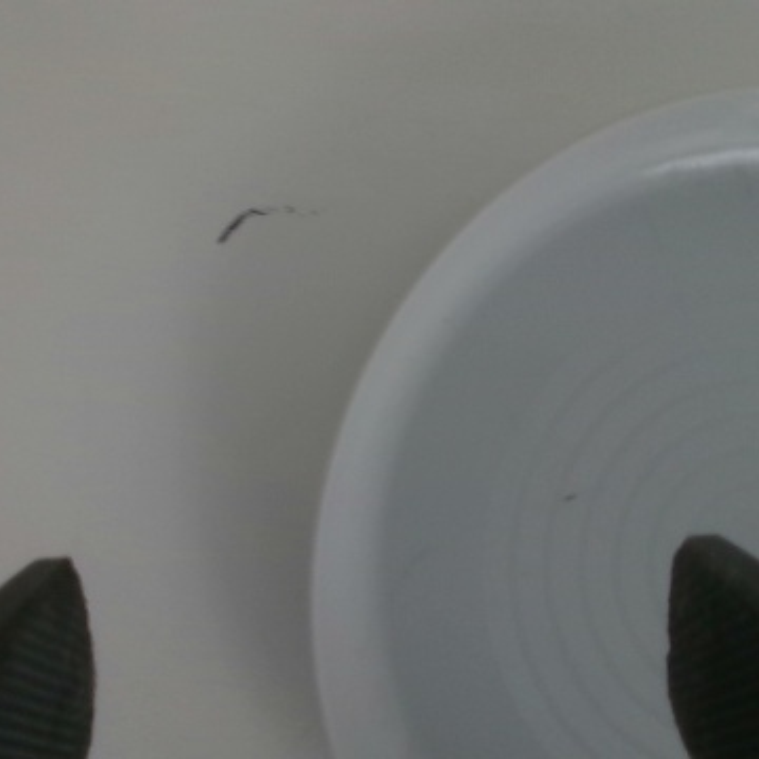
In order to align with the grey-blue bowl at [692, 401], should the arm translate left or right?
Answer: Right
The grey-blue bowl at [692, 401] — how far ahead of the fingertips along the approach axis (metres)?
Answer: 0.082 metres
